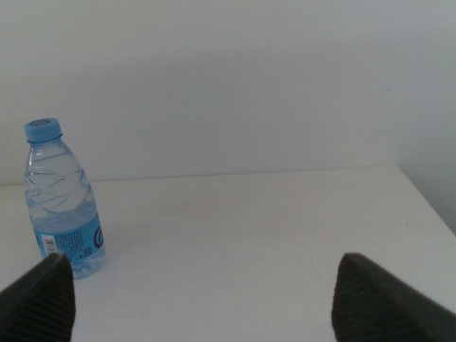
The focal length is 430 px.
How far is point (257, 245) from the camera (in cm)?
46.6
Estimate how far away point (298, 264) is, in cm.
43.1
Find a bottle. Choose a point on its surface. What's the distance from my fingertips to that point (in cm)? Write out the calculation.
Where the fingertips would meet: at (205, 284), depth ≈ 11.9 cm
Bottle: at (60, 199), depth ≈ 40.7 cm
Forward = object depth − fingertip depth = 40.7 − 11.9 = 28.8 cm
Right of the fingertips ≈ -12.1 cm
Down from the fingertips ≈ -0.5 cm
Total distance = √(forward² + right² + down²) = √(28.8² + (-12.1)² + (-0.5)²) = 31.2 cm
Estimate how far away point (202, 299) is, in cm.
39.4
